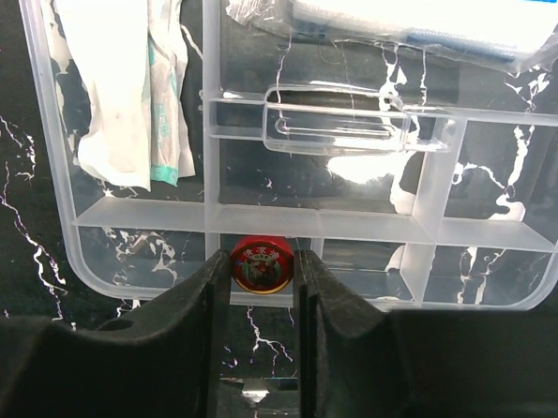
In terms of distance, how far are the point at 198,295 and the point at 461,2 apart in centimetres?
11.2

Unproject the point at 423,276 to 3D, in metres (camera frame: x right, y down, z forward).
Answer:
(0.072, 0.034, 0.182)

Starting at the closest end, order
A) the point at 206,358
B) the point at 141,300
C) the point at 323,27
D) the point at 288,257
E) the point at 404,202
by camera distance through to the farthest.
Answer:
the point at 206,358 < the point at 323,27 < the point at 288,257 < the point at 404,202 < the point at 141,300

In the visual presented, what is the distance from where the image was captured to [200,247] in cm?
17.6

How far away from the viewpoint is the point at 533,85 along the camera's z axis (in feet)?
0.48

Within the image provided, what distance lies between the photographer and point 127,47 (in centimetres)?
12.6

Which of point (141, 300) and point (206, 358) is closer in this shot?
point (206, 358)

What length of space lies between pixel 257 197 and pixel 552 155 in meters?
0.13

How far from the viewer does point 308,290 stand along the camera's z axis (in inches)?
4.16

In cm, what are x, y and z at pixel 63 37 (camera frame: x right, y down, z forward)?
(-8.2, -6.6, 14.1)

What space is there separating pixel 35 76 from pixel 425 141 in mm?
161

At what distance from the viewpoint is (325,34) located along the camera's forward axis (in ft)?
0.45

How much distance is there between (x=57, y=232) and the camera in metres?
0.17

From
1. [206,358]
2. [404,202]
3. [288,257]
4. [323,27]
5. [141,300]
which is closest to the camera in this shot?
[206,358]

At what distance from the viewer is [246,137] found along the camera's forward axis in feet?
0.50

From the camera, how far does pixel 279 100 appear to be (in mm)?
150

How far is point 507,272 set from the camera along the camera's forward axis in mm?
181

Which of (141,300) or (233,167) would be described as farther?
(141,300)

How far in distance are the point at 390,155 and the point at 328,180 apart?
29 millimetres

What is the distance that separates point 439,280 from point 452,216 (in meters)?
0.04

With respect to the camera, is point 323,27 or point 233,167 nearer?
point 323,27

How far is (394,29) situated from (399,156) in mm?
57

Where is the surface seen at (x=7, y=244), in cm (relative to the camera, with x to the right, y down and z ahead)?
(-12.9, 1.7, 17.5)
